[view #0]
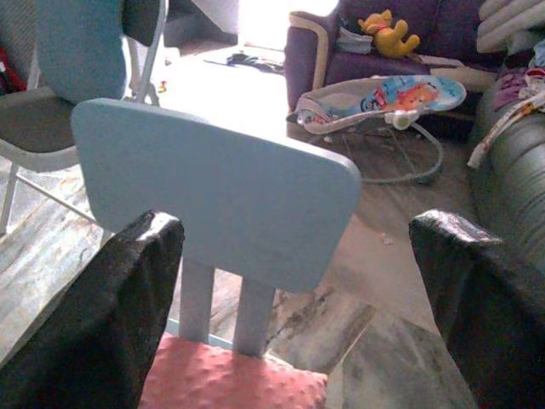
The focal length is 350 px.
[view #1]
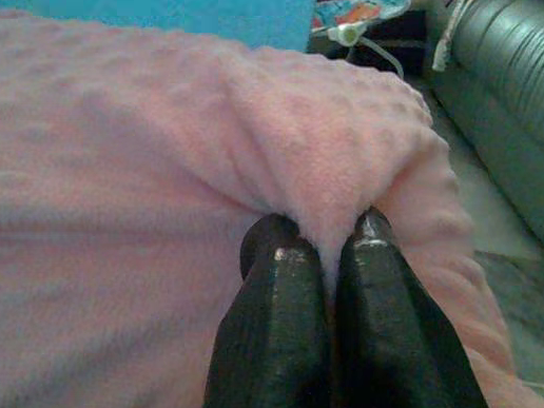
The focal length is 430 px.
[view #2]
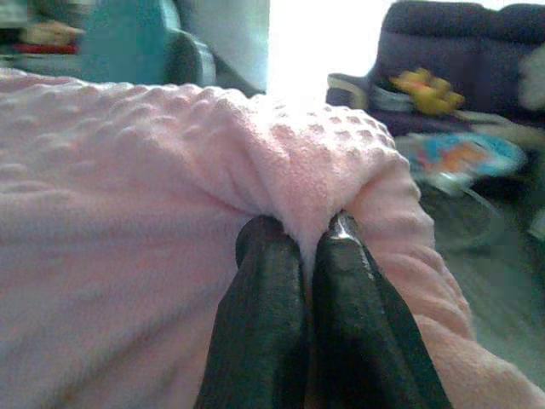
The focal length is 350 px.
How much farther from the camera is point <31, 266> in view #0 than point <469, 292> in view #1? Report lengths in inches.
34.1 inches
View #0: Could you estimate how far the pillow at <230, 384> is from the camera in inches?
~17.2 inches
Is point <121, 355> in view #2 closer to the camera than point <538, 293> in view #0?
No
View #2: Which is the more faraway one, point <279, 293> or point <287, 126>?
Point <287, 126>
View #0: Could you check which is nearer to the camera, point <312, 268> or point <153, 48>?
Point <312, 268>
